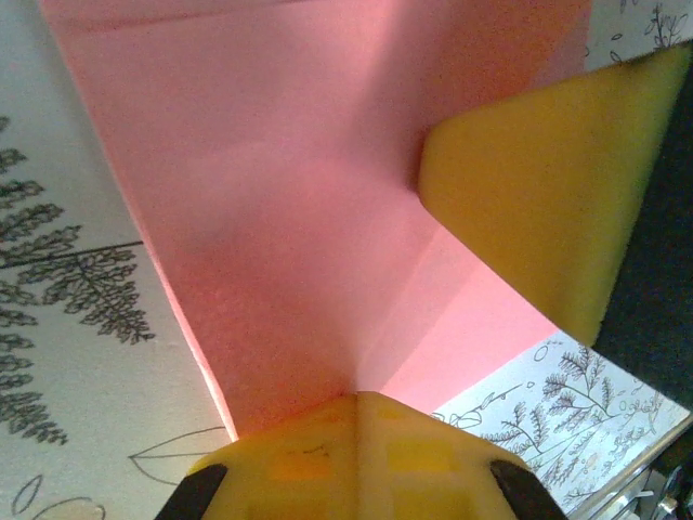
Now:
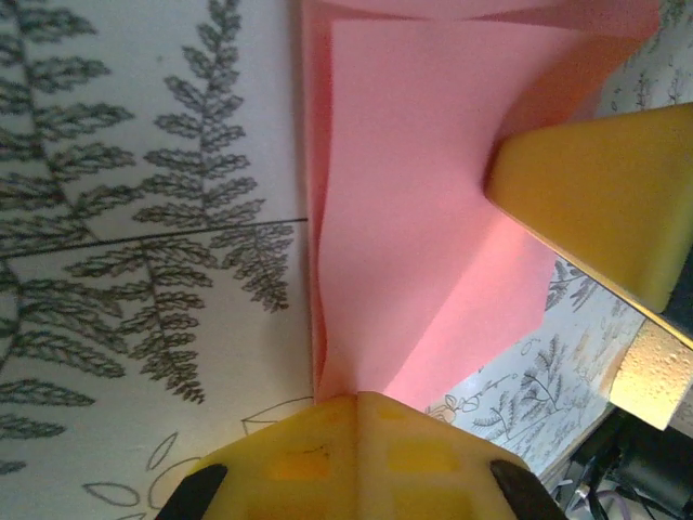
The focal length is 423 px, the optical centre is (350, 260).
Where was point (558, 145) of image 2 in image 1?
[475, 119]
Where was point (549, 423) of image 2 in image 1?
[602, 431]
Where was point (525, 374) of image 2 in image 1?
[547, 381]
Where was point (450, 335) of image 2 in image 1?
[411, 348]
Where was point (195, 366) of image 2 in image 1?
[43, 407]
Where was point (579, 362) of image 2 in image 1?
hidden
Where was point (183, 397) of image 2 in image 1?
[37, 439]
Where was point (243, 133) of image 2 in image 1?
[21, 157]
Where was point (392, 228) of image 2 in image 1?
[279, 238]
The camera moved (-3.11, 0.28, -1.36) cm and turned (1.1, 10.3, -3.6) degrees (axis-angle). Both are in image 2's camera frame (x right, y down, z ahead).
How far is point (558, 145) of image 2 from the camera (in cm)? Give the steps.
Match in image 1: (475, 119)
Lens distortion: small
Without the rotation = (475, 119) rotated by (-1.1, -10.3, 3.6) degrees = (403, 138)
Parallax in x = 403 - 558 = -155 px
Pixels from centre = 403 - 350 = 53 px
Depth = (focal length * move right - pixels from centre * move ahead) / parallax = (423 * (-3.11) - 53 * (-1.36)) / (-155) = (-1315.53 - (-72.08)) / (-155) = -1243.45 / (-155) = 8.0 cm
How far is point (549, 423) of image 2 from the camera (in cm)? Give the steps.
Match in image 1: (602, 431)
Lens distortion: small
Without the rotation = (602, 431) rotated by (-1.1, -10.3, 3.6) degrees = (499, 438)
Parallax in x = 499 - 549 = -50 px
Pixels from centre = 499 - 350 = 149 px
Depth = (focal length * move right - pixels from centre * move ahead) / parallax = (423 * (-3.11) - 149 * (-1.36)) / (-50) = (-1315.53 - (-202.64)) / (-50) = -1112.89 / (-50) = 22.3 cm
